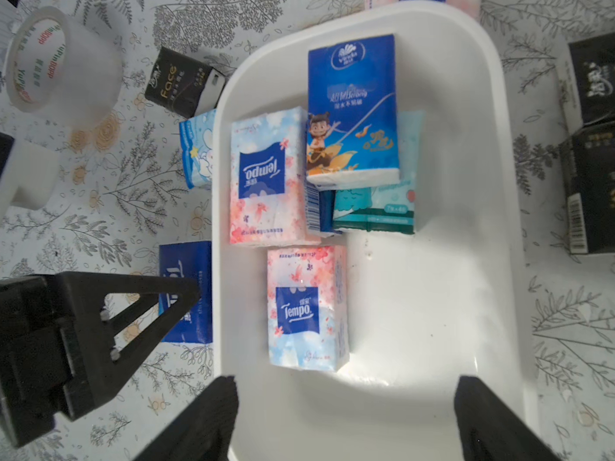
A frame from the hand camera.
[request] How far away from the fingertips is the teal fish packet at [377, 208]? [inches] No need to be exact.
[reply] Roughly 4 inches.
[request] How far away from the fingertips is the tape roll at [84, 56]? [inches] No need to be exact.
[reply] Roughly 14 inches.
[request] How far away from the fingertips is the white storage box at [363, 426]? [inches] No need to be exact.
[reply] Roughly 5 inches.
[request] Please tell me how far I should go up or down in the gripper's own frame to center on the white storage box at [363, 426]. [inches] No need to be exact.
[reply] Down by 5 inches.
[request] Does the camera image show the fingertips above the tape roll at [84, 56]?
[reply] No.
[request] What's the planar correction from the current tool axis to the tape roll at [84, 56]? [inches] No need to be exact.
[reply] Left by 10 inches / up by 4 inches.
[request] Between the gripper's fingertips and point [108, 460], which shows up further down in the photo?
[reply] Point [108, 460].
